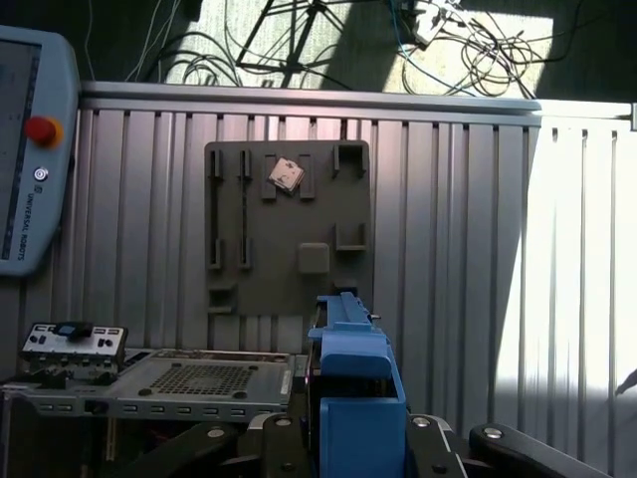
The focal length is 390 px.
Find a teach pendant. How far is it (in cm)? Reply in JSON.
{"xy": [30, 149], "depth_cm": 46.1}
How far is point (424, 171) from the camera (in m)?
0.508
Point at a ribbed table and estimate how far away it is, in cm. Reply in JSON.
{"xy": [468, 250], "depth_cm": 50.6}
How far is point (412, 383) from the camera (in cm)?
49.8
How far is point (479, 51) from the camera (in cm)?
137.2
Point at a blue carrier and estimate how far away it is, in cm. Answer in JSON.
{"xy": [353, 399], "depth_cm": 10.6}
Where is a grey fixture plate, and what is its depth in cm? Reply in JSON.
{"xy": [287, 229], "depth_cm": 49.1}
